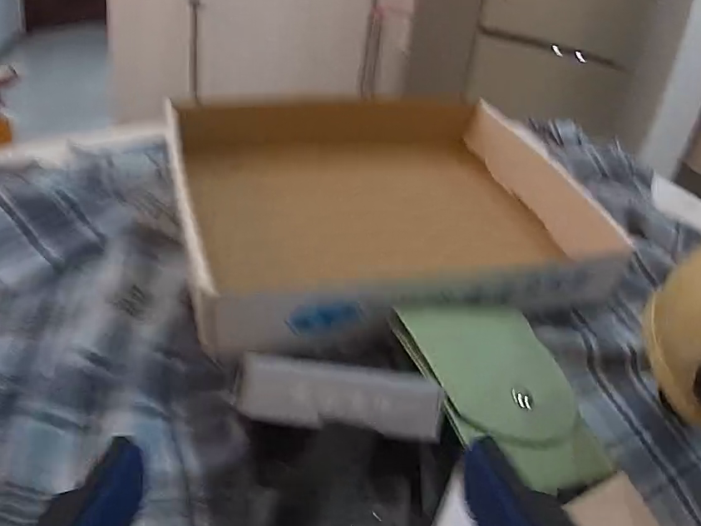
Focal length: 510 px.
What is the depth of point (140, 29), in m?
1.32
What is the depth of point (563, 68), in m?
1.10
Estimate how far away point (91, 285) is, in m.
0.24
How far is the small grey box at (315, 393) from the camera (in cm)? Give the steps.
Actual size ≈ 6.6 cm
Edges: (240, 385), (441, 409)
Size in pixels = √((441 − 240)² + (409 − 385)²) = 202 px
Depth = focal length × actual size ÷ size in pixels = 510 × 6.6 ÷ 202 = 16.7 cm
